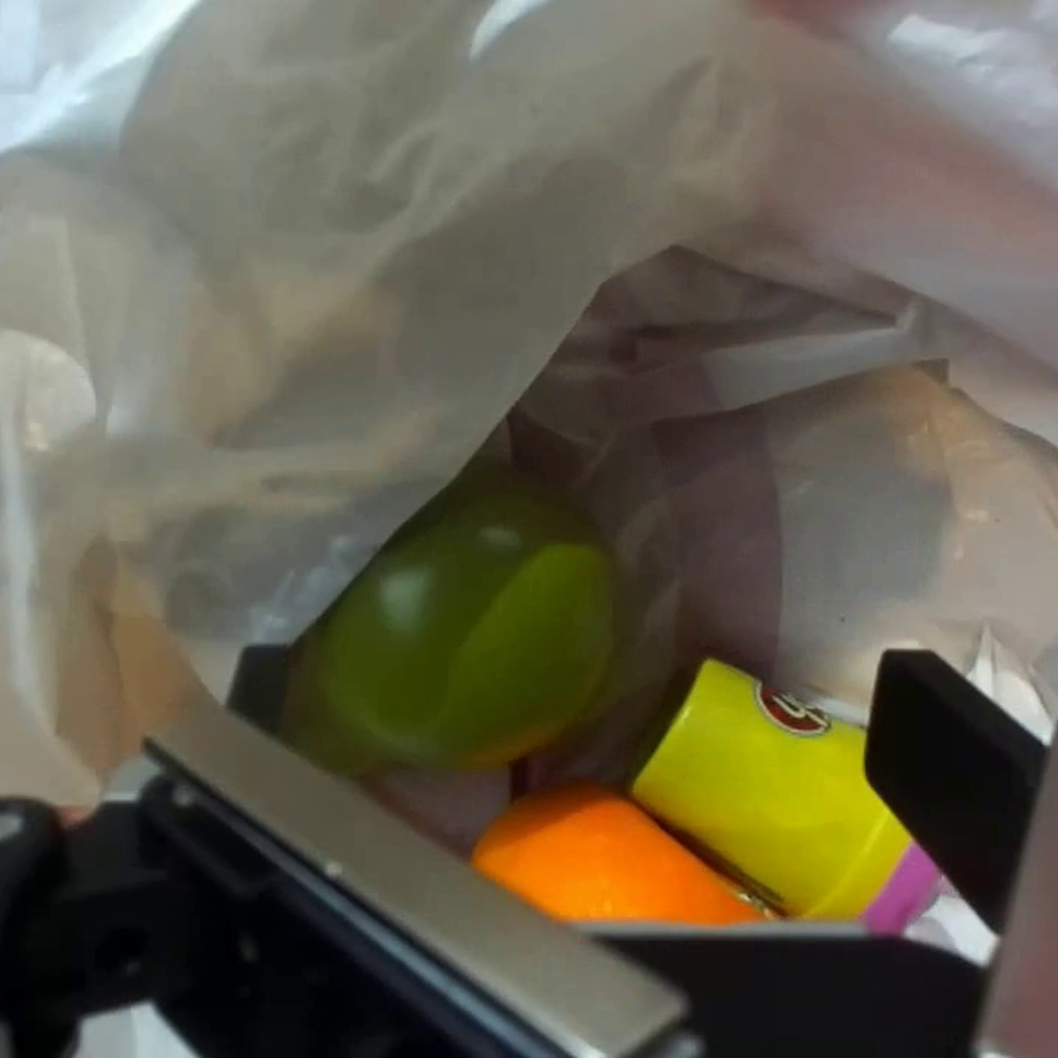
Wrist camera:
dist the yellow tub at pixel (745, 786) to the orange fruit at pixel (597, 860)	3.5 centimeters
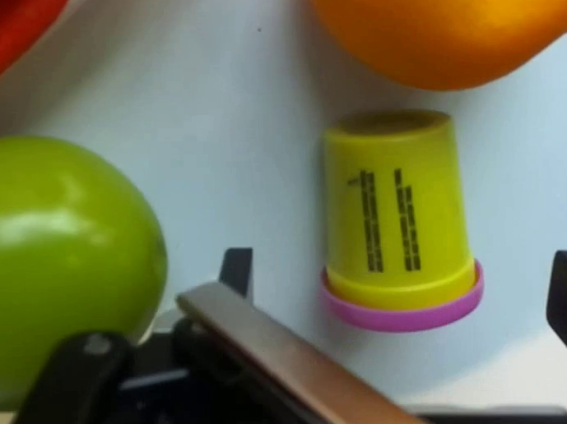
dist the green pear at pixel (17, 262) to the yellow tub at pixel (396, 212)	9.8 centimeters
